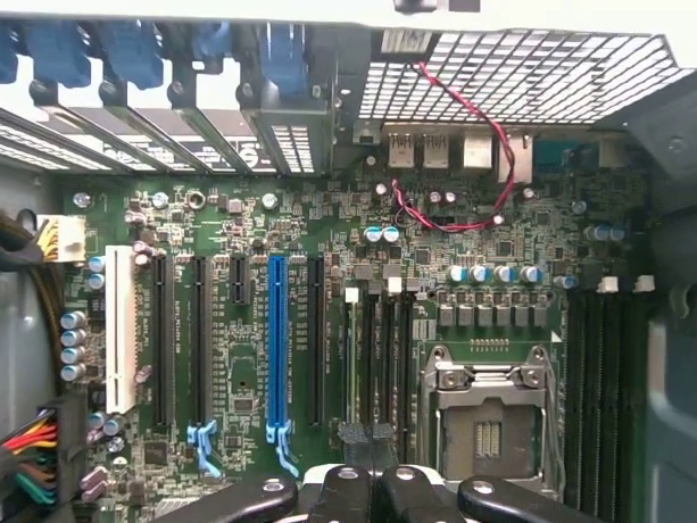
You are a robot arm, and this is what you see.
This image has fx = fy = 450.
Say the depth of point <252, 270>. ~9.7 inches
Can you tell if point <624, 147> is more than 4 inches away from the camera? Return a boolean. true
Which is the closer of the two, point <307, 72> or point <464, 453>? point <307, 72>
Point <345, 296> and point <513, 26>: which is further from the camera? point <345, 296>
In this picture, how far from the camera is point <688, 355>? ~9.1 inches
